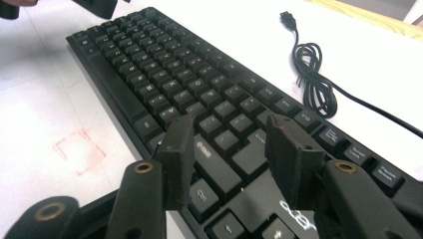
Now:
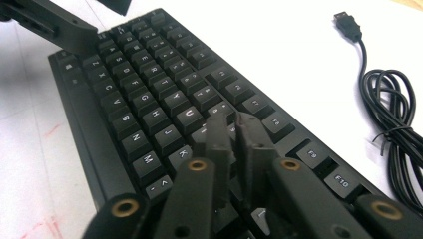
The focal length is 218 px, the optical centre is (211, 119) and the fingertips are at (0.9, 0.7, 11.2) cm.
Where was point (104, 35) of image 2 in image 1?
[110, 23]
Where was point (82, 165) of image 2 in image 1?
[100, 102]
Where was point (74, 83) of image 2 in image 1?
[90, 51]
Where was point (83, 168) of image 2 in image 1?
[101, 104]
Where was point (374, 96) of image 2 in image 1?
[299, 58]
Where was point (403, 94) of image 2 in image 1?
[318, 58]
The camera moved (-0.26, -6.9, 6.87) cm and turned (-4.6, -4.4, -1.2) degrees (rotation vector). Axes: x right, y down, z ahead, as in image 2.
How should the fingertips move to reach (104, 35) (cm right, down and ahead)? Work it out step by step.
Same point in image 1: (110, 23)
Lens distortion: small
Corrected for the turn = (110, 23) rotated by (4.6, 4.4, 1.2) degrees = (128, 3)
Parallax in y = 3 − 35 = -32 px
Pixels from centre = 3 − 119 = -116 px
Depth = (focal length × move down − pixels from centre × move ahead) ÷ parallax = (218 × (-6.9) − (-116) × 6.87) ÷ (-32) = (-1504.2 − (-796.92)) ÷ (-32) = -707.28 ÷ (-32) = 22.1 cm
Right of the camera ≈ -10.9 cm
Down from the camera ≈ -8.6 cm
From the fingertips = (right, down, depth) − fingertips = (-10.9, -8.6, 22.1) − (0.9, 0.7, 11.2) = (-11.8, -9.3, 10.9) cm
Between the fingers? no
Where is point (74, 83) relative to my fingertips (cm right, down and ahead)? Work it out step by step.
Same point in image 1: (90, 51)
Lens distortion: small
Corrected for the turn = (90, 51) rotated by (4.6, 4.4, 1.2) degrees = (110, 32)
Parallax in y = 32 − 83 = -51 px
Pixels from centre = 32 − 119 = -87 px
Depth = (focal length × move down − pixels from centre × move ahead) ÷ parallax = (218 × (-6.9) − (-87) × 6.87) ÷ (-51) = (-1504.2 − (-597.69)) ÷ (-51) = -906.51 ÷ (-51) = 17.8 cm
Right of the camera = (x − centre x) × depth ÷ focal length = (74 − 211) × 17.8 ÷ 218 = -11.2 cm
Down from the camera = (y − centre y) × depth ÷ focal length = (83 − 119) × 17.8 ÷ 218 = -2.9 cm
From the fingertips = (right, down, depth) − fingertips = (-11.2, -2.9, 17.8) − (0.9, 0.7, 11.2) = (-12.1, -3.6, 6.6) cm
Between the fingers? no
